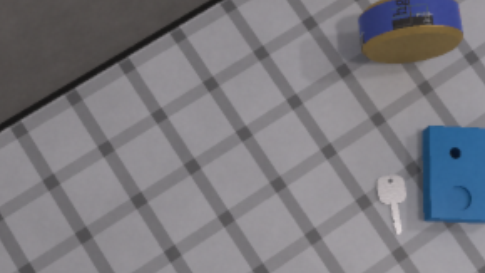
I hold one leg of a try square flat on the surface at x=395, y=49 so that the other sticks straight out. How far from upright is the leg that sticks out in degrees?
90
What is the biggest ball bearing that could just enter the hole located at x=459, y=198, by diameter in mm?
21
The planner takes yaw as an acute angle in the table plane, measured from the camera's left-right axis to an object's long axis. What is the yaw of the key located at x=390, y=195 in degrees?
83
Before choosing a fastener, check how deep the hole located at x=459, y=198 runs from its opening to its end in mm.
5
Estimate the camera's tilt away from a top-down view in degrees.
13
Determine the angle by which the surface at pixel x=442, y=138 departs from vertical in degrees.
90
